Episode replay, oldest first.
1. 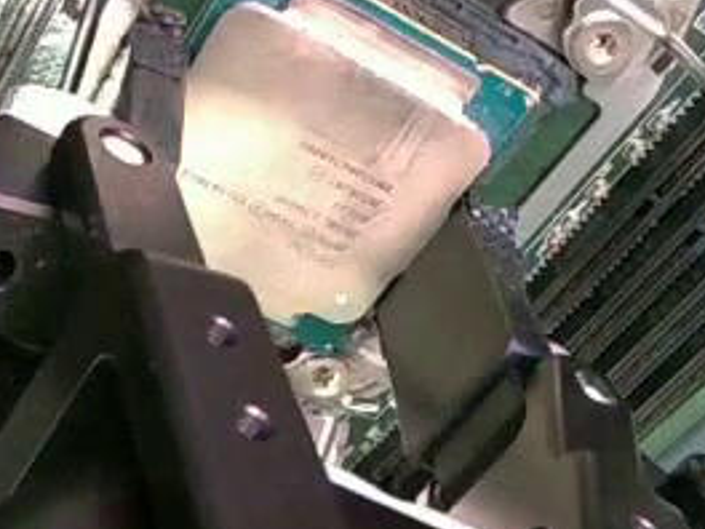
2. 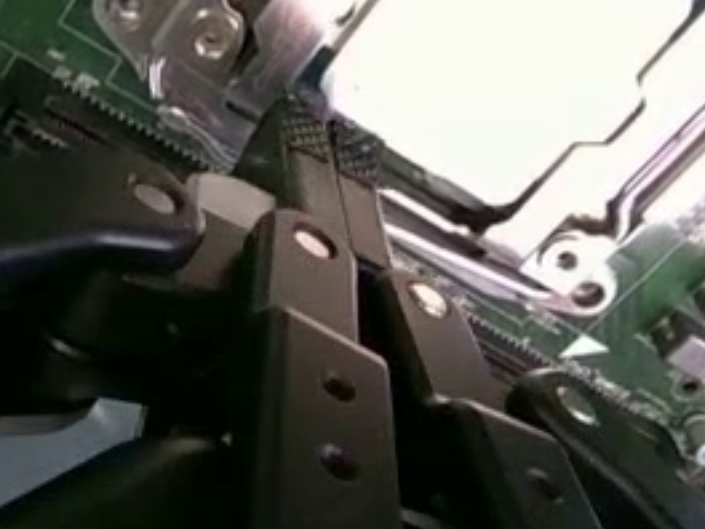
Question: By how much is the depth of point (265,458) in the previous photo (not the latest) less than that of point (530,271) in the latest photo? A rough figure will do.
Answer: 0.11 m

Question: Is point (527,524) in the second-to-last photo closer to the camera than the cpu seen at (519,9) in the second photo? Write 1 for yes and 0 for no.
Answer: 1

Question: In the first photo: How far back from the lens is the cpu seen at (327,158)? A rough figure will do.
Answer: 0.15 m

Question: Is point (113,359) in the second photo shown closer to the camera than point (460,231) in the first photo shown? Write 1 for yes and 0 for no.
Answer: 1

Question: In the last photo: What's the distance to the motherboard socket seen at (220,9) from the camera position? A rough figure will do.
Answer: 0.15 m

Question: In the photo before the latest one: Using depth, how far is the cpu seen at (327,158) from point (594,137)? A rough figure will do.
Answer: 0.04 m

